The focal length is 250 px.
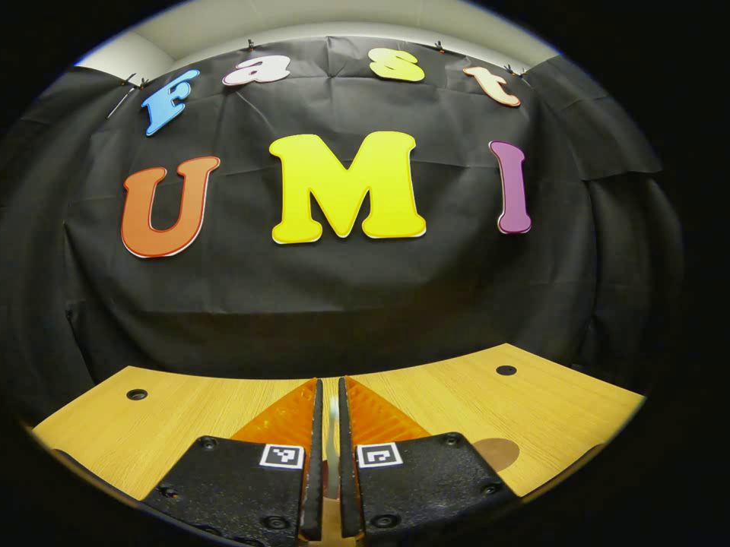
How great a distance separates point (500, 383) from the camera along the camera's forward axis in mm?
394

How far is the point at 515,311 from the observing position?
23.79 inches

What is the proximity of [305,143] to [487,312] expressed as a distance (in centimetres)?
65.9

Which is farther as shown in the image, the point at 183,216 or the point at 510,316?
the point at 510,316

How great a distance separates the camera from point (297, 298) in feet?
1.56

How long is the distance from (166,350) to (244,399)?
0.26 metres

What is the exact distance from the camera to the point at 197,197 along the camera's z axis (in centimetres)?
43.2

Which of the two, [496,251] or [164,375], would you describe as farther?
[496,251]

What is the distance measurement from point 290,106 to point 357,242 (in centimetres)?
46.2

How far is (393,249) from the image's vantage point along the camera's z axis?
0.52 m

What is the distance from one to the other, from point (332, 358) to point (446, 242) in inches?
15.35

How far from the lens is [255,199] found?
469 mm

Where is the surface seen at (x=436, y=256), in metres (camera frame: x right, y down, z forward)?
(0.162, -0.043, 0.527)

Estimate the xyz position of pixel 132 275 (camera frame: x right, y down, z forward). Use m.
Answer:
(-0.536, 0.001, 0.373)

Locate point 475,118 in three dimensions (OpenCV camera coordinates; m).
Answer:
(0.363, -0.537, 0.544)

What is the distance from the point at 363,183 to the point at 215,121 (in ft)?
1.53

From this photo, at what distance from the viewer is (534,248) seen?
579 mm

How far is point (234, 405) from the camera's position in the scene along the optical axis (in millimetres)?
327

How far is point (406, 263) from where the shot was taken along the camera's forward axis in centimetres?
51.8

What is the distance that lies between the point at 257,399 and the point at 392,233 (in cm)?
46.8
